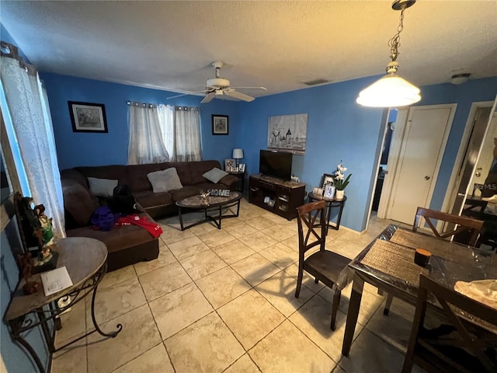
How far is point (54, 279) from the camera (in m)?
1.046
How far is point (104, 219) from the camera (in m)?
2.219
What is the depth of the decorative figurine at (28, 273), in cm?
102.2
